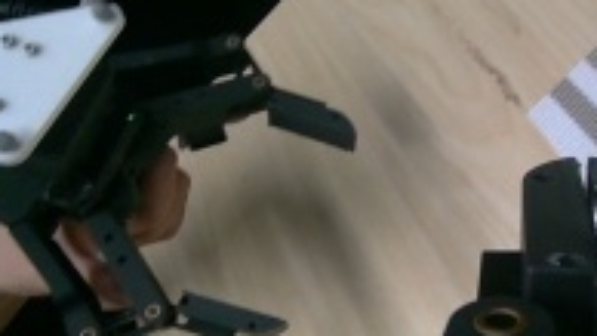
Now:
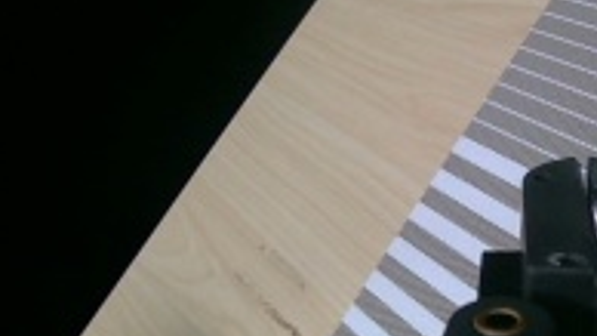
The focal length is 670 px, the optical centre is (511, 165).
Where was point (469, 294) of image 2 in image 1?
out of view
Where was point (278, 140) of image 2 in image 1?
out of view
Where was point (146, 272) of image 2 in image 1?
out of view
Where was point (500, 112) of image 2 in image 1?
out of view
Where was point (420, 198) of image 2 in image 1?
out of view
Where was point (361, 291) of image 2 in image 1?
out of view
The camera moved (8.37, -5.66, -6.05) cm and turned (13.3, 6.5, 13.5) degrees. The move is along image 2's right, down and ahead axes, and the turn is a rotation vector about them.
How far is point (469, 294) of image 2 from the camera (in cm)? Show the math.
Same point in image 1: out of view, so can't triangulate
Depth ≈ 34.0 cm
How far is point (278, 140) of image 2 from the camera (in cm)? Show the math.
Same point in image 1: out of view, so can't triangulate
Depth ≈ 47.2 cm
